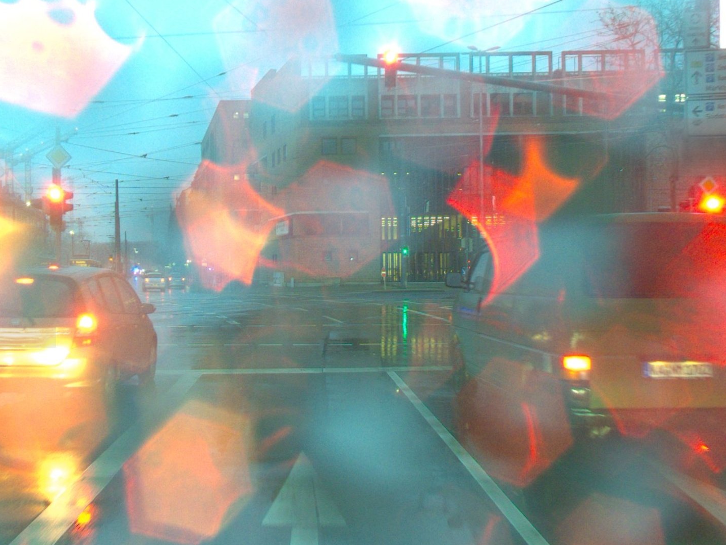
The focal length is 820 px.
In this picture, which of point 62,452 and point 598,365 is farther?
point 62,452

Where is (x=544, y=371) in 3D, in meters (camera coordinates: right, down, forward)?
(1.47, 0.76, 6.74)

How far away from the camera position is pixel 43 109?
18115mm

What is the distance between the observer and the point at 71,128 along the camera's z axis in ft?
60.1

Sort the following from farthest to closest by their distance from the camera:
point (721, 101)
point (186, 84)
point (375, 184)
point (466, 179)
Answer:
point (375, 184) > point (466, 179) > point (721, 101) > point (186, 84)

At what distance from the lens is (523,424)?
6198mm

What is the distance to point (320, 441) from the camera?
24.0ft

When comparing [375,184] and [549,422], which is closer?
[549,422]

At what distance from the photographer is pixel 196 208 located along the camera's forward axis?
1931 centimetres

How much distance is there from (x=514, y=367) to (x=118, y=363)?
13.0 feet

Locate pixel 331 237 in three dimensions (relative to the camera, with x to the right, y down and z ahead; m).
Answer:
(-2.86, -3.06, 75.26)

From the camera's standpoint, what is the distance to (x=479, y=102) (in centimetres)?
8029

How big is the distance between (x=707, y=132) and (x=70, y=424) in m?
18.5

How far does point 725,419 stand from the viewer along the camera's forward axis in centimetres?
612

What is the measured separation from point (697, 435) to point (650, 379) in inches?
19.8

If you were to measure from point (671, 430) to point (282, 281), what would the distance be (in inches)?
2910

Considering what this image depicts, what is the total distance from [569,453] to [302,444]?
231 centimetres

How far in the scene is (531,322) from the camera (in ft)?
21.1

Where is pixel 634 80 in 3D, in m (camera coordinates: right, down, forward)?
(7.10, -4.80, 21.87)

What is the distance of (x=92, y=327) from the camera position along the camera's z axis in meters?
8.73

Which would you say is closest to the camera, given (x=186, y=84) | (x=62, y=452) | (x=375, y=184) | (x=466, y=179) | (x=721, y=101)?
(x=62, y=452)

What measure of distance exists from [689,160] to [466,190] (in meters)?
29.9

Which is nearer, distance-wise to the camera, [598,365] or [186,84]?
[598,365]
